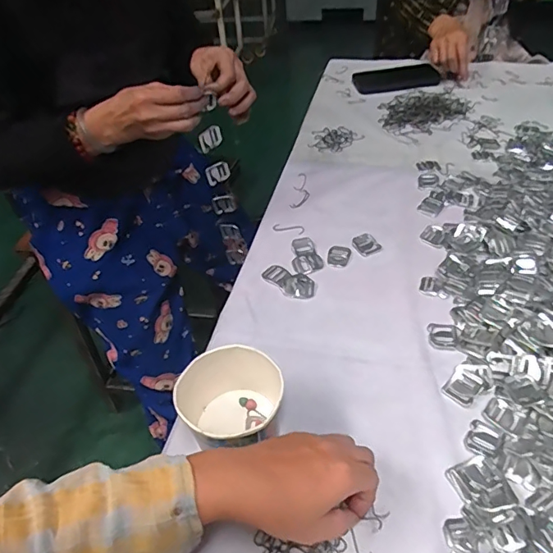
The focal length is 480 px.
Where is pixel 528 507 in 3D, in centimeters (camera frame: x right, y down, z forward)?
(21.0, 19.2, 39.9)

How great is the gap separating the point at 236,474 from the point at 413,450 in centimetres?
18.7

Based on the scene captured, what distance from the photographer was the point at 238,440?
38.7 centimetres

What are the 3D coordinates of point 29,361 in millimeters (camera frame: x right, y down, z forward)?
(-792, 273, 1542)

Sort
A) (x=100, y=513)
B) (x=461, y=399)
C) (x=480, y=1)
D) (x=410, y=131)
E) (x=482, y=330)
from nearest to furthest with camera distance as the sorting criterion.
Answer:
1. (x=100, y=513)
2. (x=461, y=399)
3. (x=482, y=330)
4. (x=410, y=131)
5. (x=480, y=1)

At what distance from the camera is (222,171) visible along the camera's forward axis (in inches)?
27.70

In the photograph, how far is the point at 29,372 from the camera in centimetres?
153.7

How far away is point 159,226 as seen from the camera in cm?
83.9

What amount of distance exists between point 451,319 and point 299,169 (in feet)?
1.192

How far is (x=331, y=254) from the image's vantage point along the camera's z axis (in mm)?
633

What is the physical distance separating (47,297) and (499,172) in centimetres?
144.7

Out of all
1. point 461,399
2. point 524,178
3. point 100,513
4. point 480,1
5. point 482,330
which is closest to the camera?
point 100,513

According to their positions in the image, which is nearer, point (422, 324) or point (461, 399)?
point (461, 399)

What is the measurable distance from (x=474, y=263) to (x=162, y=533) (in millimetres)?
466

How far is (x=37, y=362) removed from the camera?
5.045 ft

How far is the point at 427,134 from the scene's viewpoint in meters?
0.840

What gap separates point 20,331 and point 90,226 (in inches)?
39.76

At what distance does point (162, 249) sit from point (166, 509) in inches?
23.45

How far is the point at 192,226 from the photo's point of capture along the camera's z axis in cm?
88.5

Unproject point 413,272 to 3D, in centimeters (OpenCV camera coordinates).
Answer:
(17.2, -0.5, 60.4)

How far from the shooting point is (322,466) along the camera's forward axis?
35.0 centimetres

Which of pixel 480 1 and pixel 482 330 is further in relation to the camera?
pixel 480 1

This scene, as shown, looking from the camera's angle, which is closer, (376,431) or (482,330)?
(376,431)
